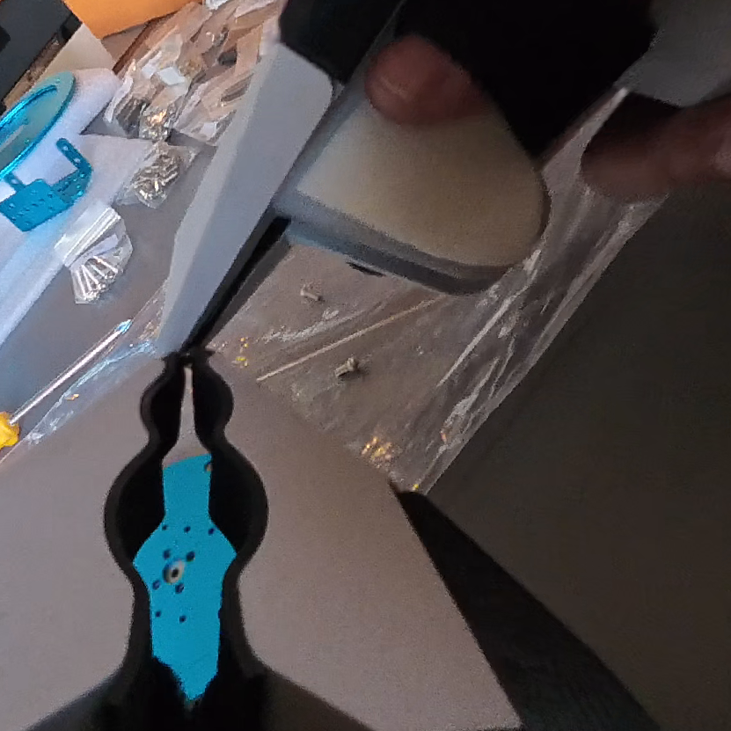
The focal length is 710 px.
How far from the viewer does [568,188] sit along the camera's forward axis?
8.90 inches

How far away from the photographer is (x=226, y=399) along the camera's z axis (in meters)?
0.117

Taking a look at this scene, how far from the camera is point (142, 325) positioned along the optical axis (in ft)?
0.973

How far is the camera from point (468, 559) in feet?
0.292

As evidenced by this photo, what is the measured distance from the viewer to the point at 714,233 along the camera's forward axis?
0.646ft

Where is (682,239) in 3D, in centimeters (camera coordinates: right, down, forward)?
(7.2, -2.9, 20.0)

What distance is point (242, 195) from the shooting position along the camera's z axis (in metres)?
0.135

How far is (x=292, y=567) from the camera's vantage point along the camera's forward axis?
0.270 ft

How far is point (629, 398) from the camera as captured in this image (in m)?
0.180

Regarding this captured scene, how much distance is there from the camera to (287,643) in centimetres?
7.2
